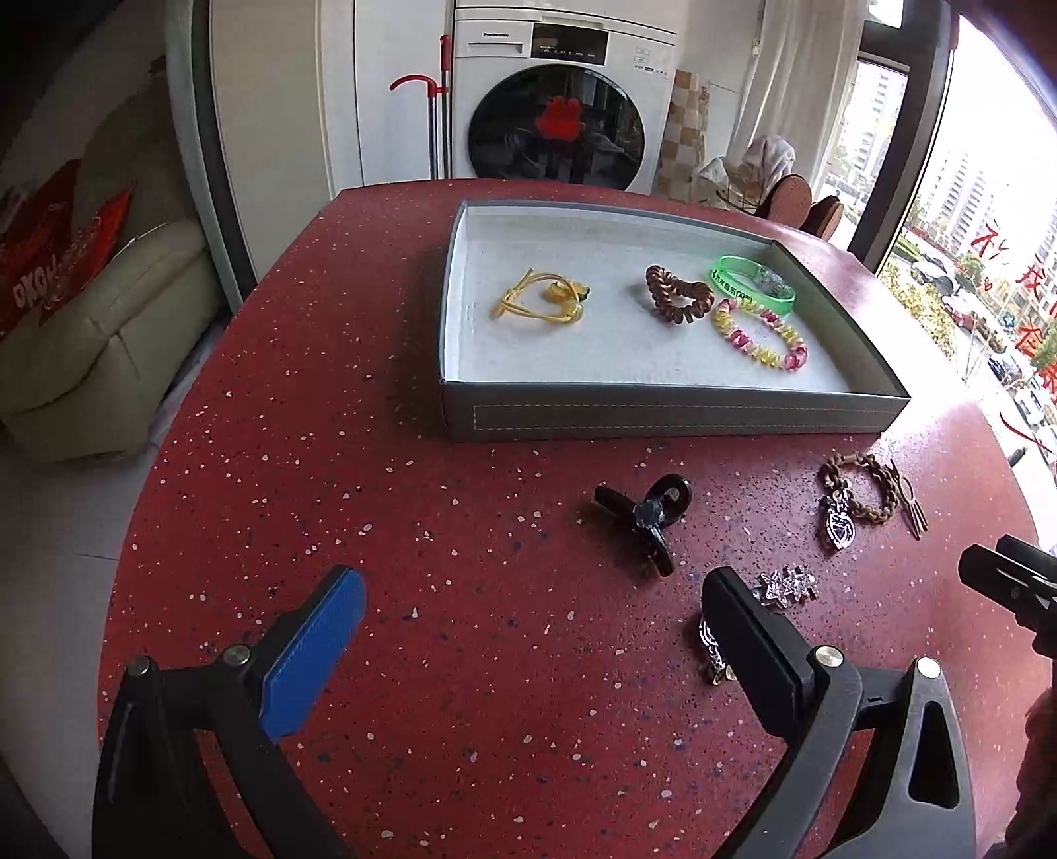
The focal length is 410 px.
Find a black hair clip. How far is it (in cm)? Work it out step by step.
Position in the image: (666, 502)
Edge pixels: (633, 531), (688, 482)
Size in pixels = sqrt((688 - 633)^2 + (531 - 482)^2) = 74 px
True size ≈ 2.8 cm
Depth = focal length * true size / size in pixels = 410 * 2.8 / 74 = 15.5 cm
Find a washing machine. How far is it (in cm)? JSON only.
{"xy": [585, 108], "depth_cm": 80.4}
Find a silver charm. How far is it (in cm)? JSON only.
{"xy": [838, 523], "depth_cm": 16.1}
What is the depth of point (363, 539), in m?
0.150
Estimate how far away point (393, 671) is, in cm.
12.1
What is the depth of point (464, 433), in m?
0.174
